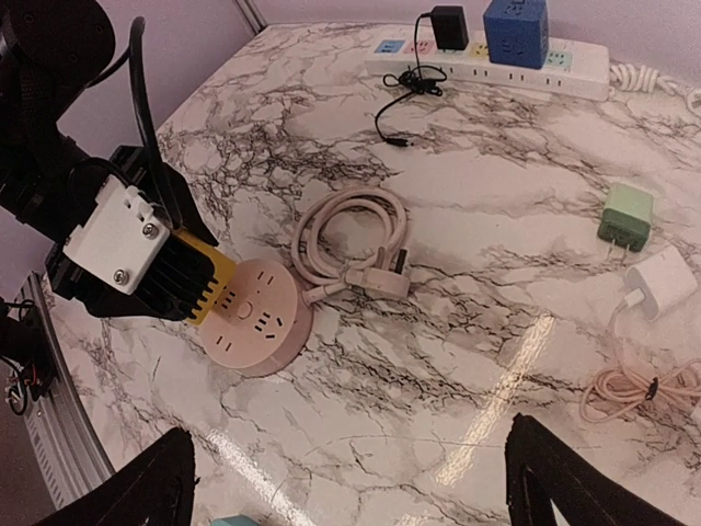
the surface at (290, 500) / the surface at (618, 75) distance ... 51 cm.
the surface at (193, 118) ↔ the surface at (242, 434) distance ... 52 cm.
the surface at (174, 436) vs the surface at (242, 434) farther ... The surface at (242, 434).
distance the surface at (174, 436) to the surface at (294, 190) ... 34 cm.
